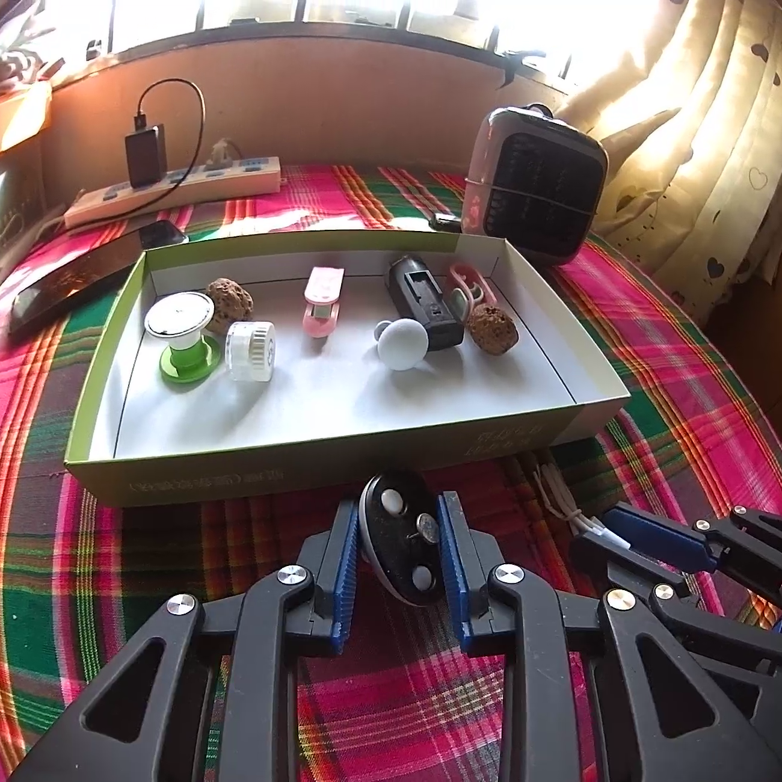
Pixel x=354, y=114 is 2.8 inches above the tabletop.
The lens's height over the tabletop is 5.2 inches.
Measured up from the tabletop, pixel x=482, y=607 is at 2.2 inches.
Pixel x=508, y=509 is 0.0 inches above the tabletop.
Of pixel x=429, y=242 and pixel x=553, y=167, pixel x=553, y=167 is higher.
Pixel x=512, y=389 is 0.0 inches above the tabletop.
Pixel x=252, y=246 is 1.2 inches above the tabletop.
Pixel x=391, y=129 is 2.1 inches above the tabletop.
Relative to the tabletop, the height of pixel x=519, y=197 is 2.4 inches.
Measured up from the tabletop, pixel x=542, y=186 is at 3.0 inches.
